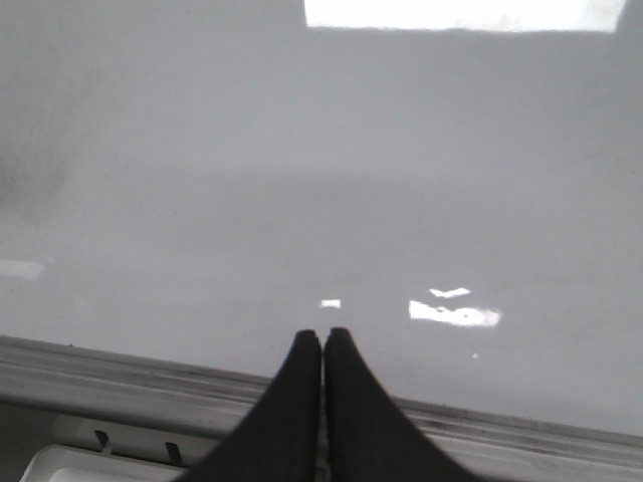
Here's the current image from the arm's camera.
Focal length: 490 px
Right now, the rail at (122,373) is 8 centimeters from the gripper tips.
